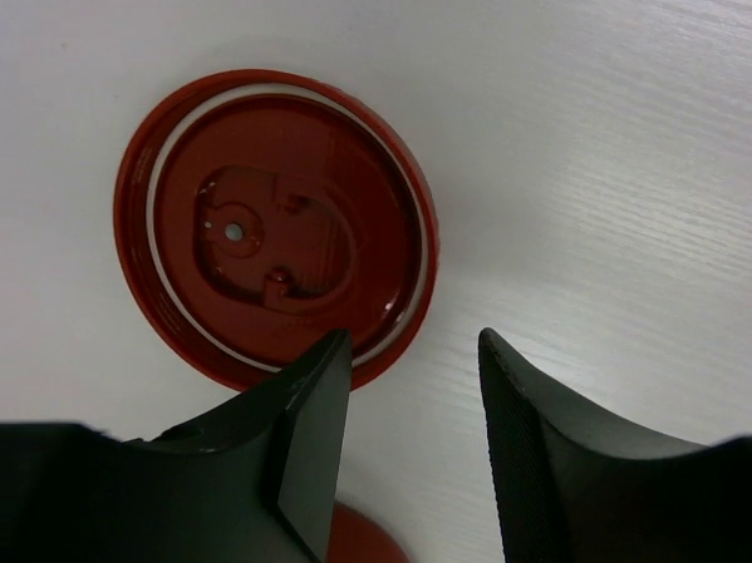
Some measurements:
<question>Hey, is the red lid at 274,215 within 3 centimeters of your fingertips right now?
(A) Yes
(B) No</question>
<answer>B</answer>
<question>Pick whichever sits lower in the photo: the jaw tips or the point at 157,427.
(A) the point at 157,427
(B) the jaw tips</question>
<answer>A</answer>
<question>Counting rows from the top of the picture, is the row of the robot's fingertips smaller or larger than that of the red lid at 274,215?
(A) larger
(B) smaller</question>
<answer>A</answer>
